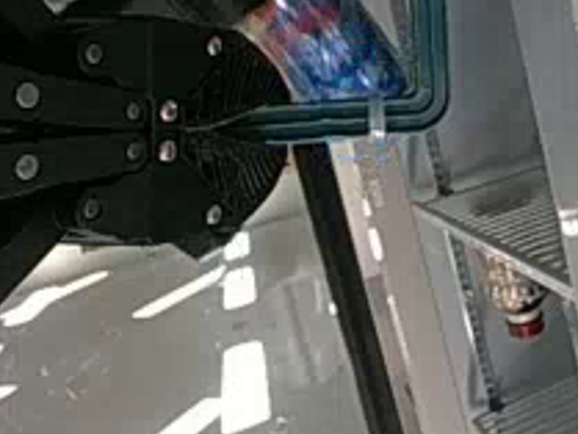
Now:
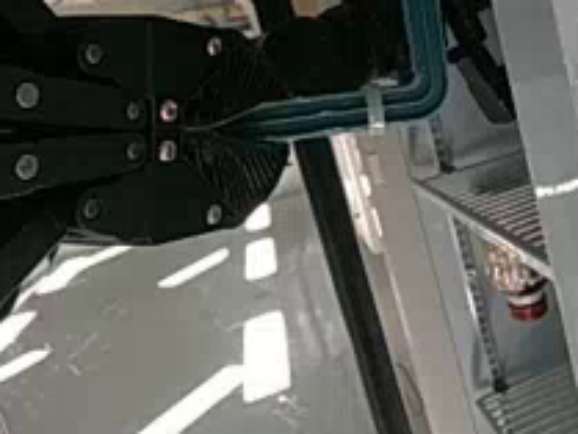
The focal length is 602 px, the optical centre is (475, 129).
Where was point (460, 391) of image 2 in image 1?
[457, 412]
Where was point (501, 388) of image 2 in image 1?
[497, 407]
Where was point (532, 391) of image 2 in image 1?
[526, 409]
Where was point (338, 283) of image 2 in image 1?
[339, 304]
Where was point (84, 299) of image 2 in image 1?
[82, 322]
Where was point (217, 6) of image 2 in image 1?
hidden
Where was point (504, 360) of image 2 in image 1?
[500, 379]
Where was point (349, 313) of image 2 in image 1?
[349, 334]
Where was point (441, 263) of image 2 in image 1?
[438, 285]
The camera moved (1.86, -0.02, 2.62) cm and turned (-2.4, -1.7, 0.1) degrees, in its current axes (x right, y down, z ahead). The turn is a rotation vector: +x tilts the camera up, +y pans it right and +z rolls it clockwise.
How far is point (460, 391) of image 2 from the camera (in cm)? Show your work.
Same point in image 1: (457, 412)
Lens distortion: small
Corrected for the turn = (457, 412) rotated by (2.4, 1.7, -0.1) degrees = (475, 382)
Shift in x = 475 − 460 = 15 px
Pixels from centre = 475 − 475 = 0 px
Depth = (focal length × move right − pixels from centre × move ahead) / shift = (602 × 1.86 − 0 × 2.62) / 15 = (1119.72 − 0) / 15 = 1119.72 / 15 = 74.6 cm
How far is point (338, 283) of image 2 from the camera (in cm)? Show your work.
Same point in image 1: (339, 304)
Lens distortion: small
Corrected for the turn = (339, 304) rotated by (2.4, 1.7, -0.1) degrees = (359, 276)
Shift in x = 359 − 338 = 21 px
Pixels from centre = 359 − 475 = -116 px
Depth = (focal length × move right − pixels from centre × move ahead) / shift = (602 × 1.86 − (-116) × 2.62) / 21 = (1119.72 − (-303.92)) / 21 = 1423.64 / 21 = 67.8 cm
